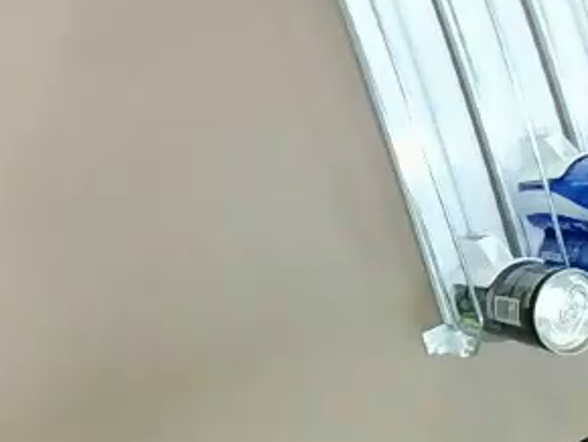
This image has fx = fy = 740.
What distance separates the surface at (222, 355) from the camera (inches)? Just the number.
19.4
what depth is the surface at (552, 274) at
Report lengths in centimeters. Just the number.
41.0
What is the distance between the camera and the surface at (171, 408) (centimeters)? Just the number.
48.5
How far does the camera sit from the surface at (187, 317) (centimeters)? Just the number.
48.7
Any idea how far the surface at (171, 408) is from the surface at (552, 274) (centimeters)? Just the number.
26.6
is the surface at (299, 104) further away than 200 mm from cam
Yep
